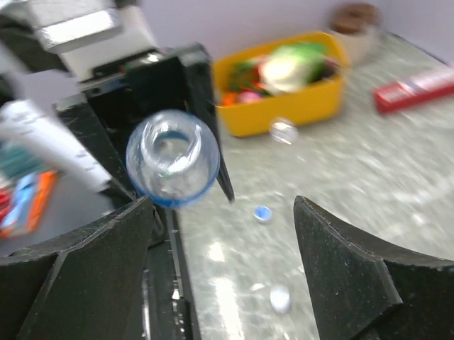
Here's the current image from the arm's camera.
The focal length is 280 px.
Relative to the camera, the blue cap near (262, 212) sits at a depth of 549 millimeters.
The lateral move that lines the hand up with the blue cap near (262, 212) is 64 millimeters to the right.
